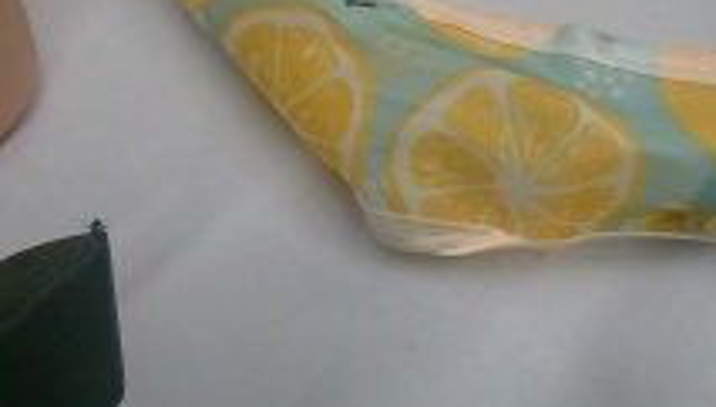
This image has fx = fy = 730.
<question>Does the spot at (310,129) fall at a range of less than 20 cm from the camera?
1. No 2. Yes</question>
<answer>2</answer>
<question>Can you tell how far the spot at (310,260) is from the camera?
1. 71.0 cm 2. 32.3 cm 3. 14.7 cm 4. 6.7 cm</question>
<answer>3</answer>
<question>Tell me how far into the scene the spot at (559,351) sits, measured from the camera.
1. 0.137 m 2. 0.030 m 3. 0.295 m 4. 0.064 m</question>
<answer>1</answer>
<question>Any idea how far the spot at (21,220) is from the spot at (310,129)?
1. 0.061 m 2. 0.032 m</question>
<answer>1</answer>
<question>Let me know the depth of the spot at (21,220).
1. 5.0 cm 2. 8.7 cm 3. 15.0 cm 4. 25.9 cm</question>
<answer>3</answer>
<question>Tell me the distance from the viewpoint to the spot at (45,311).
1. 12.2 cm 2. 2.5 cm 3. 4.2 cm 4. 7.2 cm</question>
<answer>4</answer>
